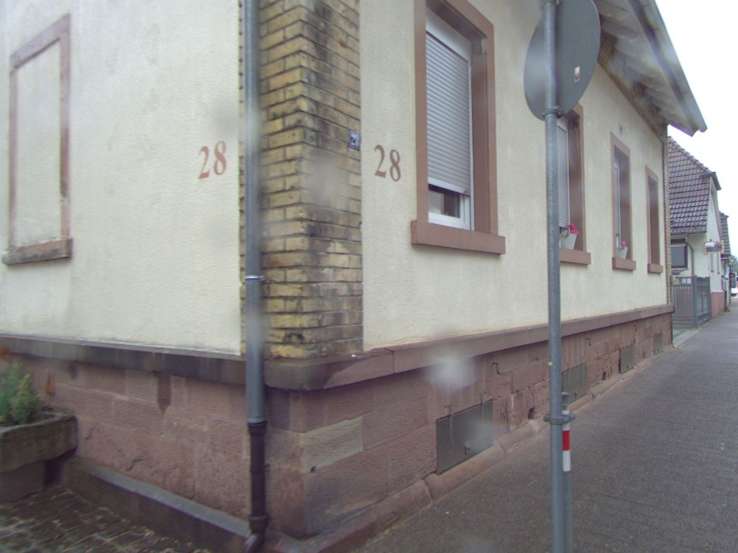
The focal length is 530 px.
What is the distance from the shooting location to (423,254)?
12.7 feet

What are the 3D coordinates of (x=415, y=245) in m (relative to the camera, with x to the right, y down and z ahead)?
(0.33, -0.21, 3.74)

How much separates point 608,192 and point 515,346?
163 inches

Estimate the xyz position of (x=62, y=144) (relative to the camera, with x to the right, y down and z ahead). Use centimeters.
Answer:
(-268, -111, 476)

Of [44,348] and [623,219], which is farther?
[623,219]

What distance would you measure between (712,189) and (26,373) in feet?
90.7

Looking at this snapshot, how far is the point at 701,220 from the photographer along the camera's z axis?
21.4 metres

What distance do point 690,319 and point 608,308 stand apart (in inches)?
505

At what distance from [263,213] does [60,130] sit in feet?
9.68

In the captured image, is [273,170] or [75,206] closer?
[273,170]

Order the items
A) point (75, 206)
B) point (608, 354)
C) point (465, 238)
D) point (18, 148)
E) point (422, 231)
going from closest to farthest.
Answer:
1. point (422, 231)
2. point (465, 238)
3. point (75, 206)
4. point (18, 148)
5. point (608, 354)

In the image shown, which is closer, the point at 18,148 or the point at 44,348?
the point at 44,348

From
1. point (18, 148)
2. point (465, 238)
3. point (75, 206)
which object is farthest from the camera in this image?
point (18, 148)

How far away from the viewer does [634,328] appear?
347 inches

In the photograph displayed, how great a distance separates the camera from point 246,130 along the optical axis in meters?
3.03

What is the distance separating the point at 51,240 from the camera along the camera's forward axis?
15.6ft

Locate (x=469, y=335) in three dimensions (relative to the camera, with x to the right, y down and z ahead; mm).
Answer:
(794, 451, 4179)

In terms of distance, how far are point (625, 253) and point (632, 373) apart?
187 centimetres

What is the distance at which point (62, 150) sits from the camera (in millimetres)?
4777

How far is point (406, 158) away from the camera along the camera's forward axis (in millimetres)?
3710

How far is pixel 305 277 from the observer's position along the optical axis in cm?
286

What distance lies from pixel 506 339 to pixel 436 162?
160 centimetres

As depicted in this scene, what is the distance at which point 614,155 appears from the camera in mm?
8179
